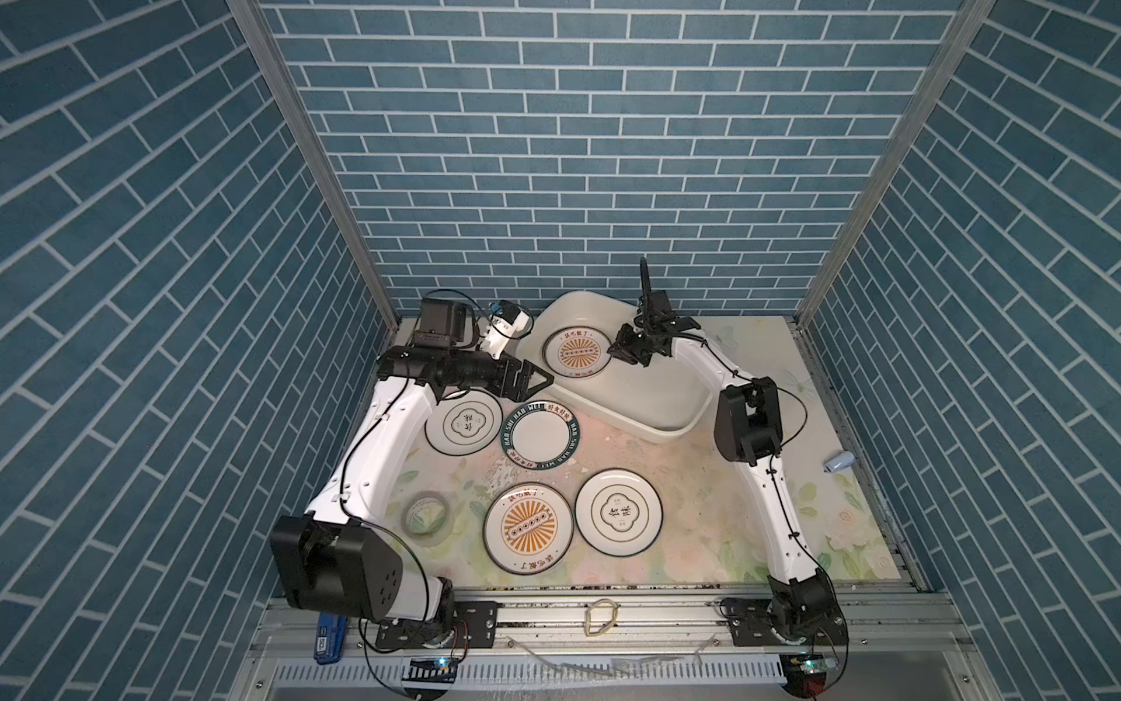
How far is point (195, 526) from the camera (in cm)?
62.2
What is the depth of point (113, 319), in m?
0.519
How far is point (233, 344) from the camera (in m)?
0.692
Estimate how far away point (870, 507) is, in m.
0.905
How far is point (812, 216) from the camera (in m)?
1.025
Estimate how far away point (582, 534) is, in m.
0.837
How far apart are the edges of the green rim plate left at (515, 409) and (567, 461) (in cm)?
17.8
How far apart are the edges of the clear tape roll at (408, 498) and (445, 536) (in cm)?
10.6
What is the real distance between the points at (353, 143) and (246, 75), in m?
0.187
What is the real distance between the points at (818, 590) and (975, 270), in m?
0.592
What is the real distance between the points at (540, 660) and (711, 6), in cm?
112.8
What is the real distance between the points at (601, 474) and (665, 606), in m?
0.267
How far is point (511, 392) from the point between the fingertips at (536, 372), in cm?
9.5
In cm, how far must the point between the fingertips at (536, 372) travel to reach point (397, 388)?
28.7
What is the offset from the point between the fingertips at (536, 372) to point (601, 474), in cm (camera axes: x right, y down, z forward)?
12.1, 22.2, 14.7
